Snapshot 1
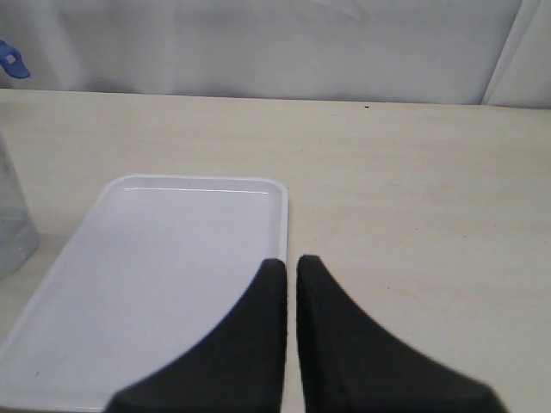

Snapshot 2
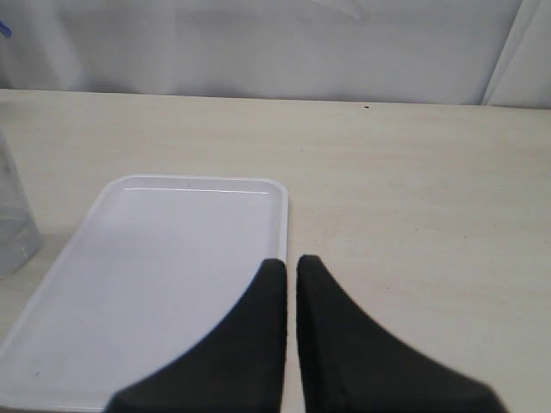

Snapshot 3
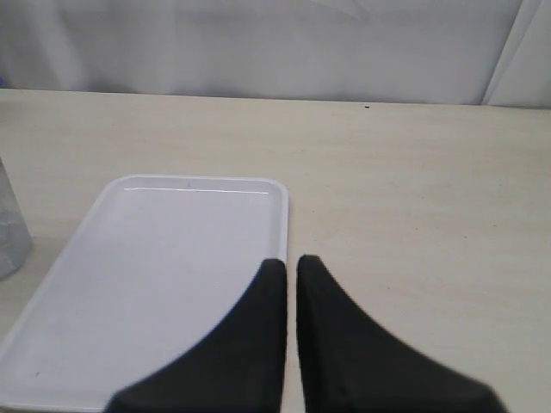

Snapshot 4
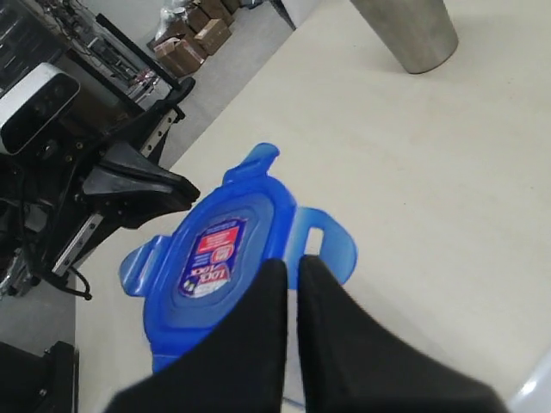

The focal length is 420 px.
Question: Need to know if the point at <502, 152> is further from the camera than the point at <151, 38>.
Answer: Nope.

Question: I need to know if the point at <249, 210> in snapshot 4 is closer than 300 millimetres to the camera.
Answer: Yep.

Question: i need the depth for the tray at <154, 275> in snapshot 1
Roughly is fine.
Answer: About 376 millimetres.

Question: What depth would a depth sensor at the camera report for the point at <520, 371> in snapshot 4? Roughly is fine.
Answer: About 243 millimetres.

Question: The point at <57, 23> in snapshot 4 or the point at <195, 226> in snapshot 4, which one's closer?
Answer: The point at <195, 226> in snapshot 4.

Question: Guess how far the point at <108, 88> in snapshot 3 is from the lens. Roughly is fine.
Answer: About 729 millimetres.

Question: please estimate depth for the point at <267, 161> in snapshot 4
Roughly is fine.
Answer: About 207 millimetres.

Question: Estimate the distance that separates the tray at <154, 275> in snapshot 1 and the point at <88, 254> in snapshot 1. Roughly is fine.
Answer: About 71 millimetres.

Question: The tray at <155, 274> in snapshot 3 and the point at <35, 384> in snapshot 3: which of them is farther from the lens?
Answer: The tray at <155, 274> in snapshot 3.

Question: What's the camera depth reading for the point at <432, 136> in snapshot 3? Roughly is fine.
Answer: About 581 millimetres.

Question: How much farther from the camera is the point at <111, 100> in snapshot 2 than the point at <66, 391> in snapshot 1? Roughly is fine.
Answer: 371 millimetres.

